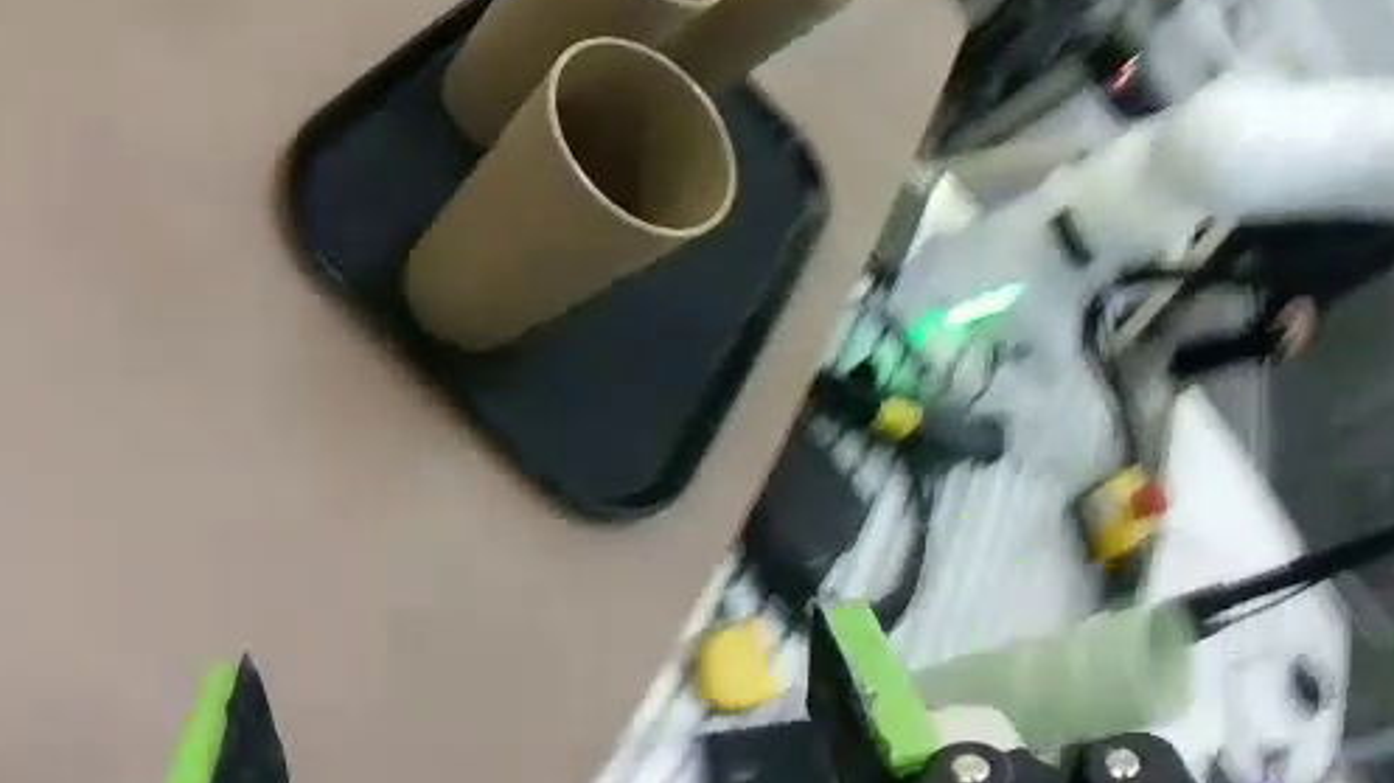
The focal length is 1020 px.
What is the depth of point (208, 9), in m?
0.474
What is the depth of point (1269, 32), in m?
2.224
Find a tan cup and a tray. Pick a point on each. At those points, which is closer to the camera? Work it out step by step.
Tan cup: at (562, 195), depth ≈ 35.2 cm
Tray: at (607, 402), depth ≈ 52.1 cm
Comparison: 35.2 < 52.1
Answer: tan cup
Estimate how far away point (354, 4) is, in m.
0.533
